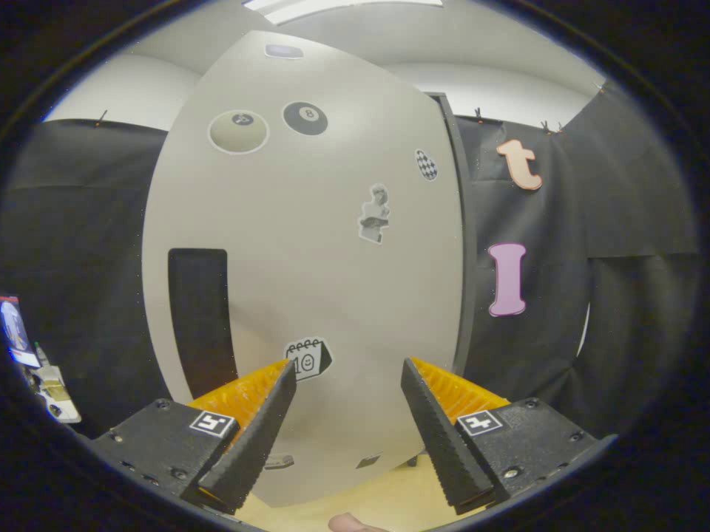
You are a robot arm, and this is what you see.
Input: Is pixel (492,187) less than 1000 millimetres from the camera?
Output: yes
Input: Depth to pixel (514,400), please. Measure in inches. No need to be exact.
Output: 27 inches
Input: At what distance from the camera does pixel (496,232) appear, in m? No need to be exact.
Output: 0.75 metres
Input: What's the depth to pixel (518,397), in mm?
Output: 691 millimetres
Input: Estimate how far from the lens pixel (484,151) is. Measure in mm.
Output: 740 millimetres
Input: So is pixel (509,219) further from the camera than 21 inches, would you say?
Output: yes
